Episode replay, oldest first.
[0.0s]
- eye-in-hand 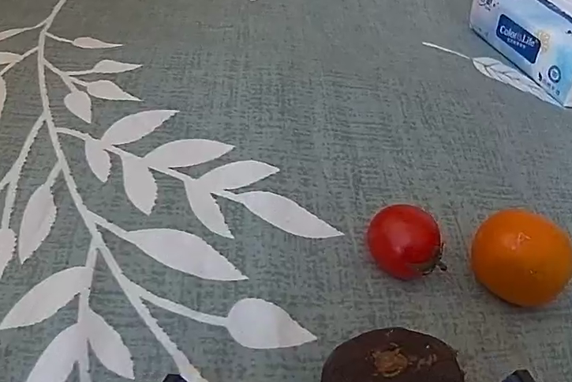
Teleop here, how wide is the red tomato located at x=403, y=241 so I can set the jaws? About 1.1 in.
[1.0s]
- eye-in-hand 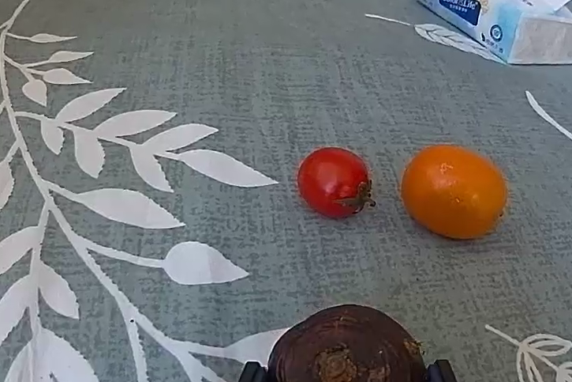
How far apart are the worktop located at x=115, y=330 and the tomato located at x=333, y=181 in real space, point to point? About 3.7 in.
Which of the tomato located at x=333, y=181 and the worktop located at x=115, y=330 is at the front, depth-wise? The worktop.
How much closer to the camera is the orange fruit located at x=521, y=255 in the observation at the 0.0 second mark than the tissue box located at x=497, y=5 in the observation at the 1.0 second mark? 5.6 in.
